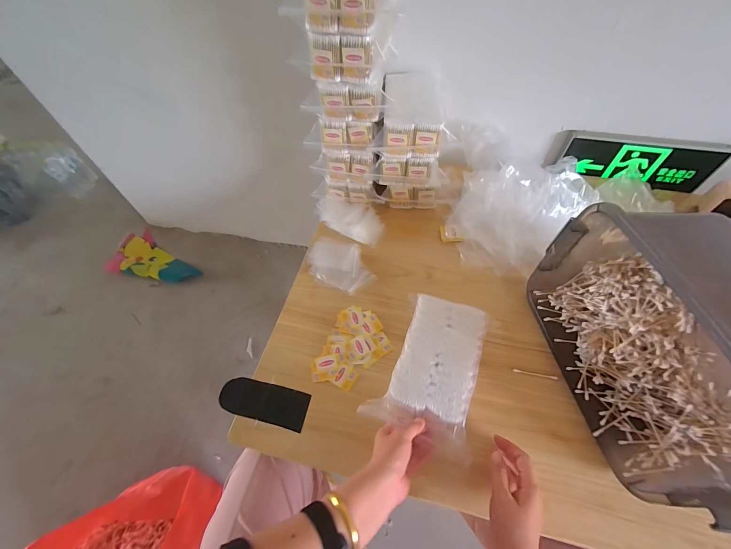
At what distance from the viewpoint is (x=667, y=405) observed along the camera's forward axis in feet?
1.591

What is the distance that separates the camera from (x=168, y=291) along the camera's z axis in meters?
1.272

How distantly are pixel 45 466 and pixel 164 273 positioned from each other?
0.699 metres

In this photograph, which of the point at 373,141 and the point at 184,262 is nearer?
the point at 373,141

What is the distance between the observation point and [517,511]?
370mm

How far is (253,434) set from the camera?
0.571 metres

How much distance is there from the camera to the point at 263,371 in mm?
589

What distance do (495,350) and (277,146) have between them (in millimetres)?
1241

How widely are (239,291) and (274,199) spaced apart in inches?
18.70

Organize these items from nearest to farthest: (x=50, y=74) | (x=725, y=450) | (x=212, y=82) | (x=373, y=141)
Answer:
(x=725, y=450), (x=373, y=141), (x=50, y=74), (x=212, y=82)

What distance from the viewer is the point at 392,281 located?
68.6 cm

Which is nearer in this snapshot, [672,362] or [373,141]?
[672,362]

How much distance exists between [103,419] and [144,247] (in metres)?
0.669

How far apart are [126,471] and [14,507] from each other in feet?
1.374

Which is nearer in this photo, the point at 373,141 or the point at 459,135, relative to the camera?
the point at 373,141

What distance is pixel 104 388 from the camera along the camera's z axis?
1.092 metres

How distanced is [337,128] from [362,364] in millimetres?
474

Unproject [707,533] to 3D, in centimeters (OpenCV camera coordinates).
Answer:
(45.5, 34.5, 42.1)

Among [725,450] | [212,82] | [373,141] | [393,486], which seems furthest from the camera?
[212,82]

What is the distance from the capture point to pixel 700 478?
43.5cm

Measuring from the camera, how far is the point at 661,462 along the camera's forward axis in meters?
0.450

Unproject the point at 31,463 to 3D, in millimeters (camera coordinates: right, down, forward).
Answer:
(-1028, 582, 973)

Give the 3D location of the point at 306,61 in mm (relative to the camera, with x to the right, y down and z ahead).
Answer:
(-106, -380, 564)
